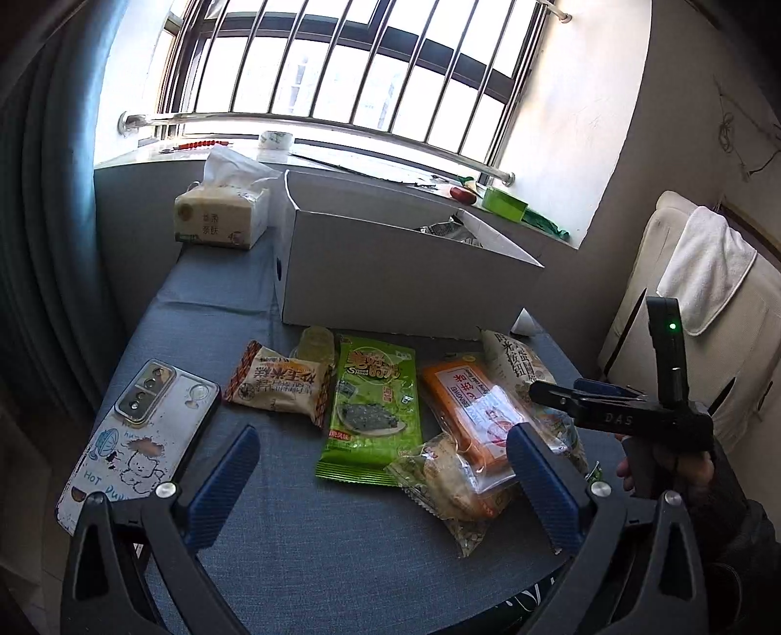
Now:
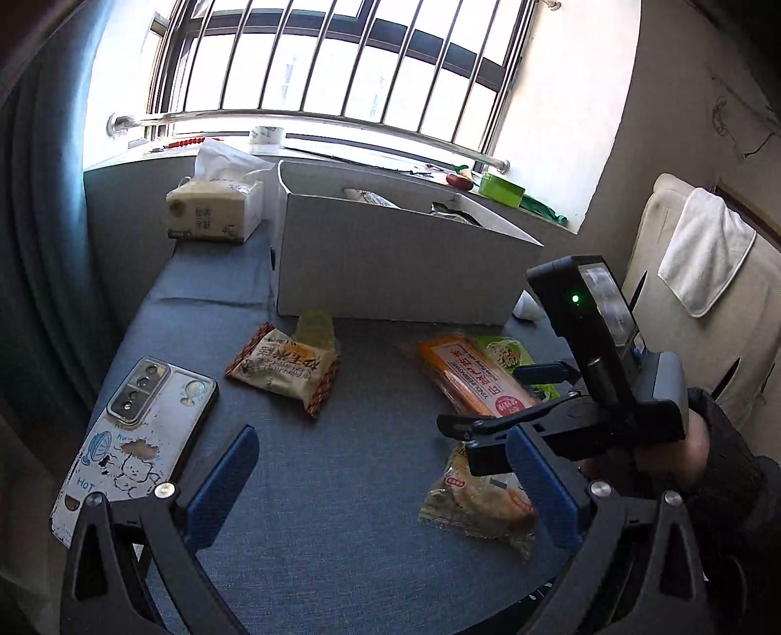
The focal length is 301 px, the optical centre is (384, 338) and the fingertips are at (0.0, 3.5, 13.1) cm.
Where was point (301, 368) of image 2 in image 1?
[300, 384]
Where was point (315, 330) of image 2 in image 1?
[316, 347]
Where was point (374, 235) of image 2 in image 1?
[377, 253]
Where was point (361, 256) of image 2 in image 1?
[364, 273]
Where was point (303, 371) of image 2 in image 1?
[303, 386]
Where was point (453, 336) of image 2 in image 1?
[460, 363]
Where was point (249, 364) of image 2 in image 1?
[248, 388]
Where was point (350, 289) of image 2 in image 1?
[352, 302]
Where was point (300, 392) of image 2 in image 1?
[306, 408]
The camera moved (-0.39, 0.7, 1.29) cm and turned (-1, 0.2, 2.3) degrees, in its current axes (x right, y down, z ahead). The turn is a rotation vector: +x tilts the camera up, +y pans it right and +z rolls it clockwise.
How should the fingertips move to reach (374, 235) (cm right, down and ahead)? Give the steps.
In image 1: (377, 253)
Lens distortion: too large to triangulate
Depth ~ 25.1 cm
Right of the camera ~ -0.9 cm
Down from the camera ~ -8.9 cm
From the fingertips = (right, down, depth) - fingertips = (-0.9, -8.9, 25.1) - (0.0, 3.5, 13.1) = (-0.9, -12.4, 12.0) cm
Would closing now pinch that exact spot? no
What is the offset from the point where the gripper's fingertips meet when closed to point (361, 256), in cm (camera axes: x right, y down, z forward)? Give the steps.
In image 1: (364, 273)
Lens distortion: too large to triangulate
Depth ~ 26.2 cm
Right of the camera ~ -2.1 cm
Down from the camera ~ -7.3 cm
From the fingertips = (right, down, depth) - fingertips = (-2.1, -7.3, 26.2) - (0.0, 3.5, 13.1) = (-2.1, -10.8, 13.1) cm
Would closing now pinch that exact spot? no
